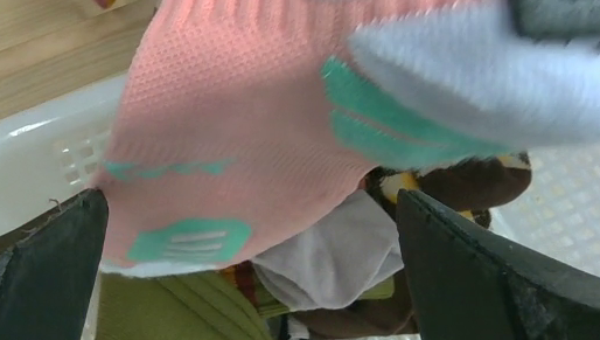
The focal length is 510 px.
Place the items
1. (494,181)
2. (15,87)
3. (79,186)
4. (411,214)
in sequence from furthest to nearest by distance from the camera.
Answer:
(494,181), (15,87), (79,186), (411,214)

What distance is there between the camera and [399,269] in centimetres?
29.0

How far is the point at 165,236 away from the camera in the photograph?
15.7 cm

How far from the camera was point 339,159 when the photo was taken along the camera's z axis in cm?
12.3

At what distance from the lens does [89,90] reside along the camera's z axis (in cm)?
22.2

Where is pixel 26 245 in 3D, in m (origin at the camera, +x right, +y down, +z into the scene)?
(-0.054, 0.015, 0.095)

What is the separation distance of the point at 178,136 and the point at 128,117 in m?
0.012

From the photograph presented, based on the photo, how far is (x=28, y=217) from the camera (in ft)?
0.767

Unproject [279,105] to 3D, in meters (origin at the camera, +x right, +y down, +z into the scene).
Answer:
(-0.004, -0.013, 0.104)

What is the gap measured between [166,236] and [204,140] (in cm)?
5.5

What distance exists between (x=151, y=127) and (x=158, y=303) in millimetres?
175

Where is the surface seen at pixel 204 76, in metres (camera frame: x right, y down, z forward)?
(-0.019, -0.019, 0.099)

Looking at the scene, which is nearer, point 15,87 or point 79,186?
point 79,186

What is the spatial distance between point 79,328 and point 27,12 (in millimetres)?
293

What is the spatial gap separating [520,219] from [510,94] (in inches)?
12.21

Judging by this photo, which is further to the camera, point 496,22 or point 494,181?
point 494,181

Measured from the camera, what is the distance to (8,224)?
0.697ft

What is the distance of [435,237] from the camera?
0.122 metres

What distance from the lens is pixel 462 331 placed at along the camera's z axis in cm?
10.8

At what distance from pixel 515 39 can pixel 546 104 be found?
0.48 inches

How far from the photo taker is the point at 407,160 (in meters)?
0.118

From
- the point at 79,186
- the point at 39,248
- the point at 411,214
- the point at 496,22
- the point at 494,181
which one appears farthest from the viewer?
the point at 494,181

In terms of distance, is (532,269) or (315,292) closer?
(532,269)
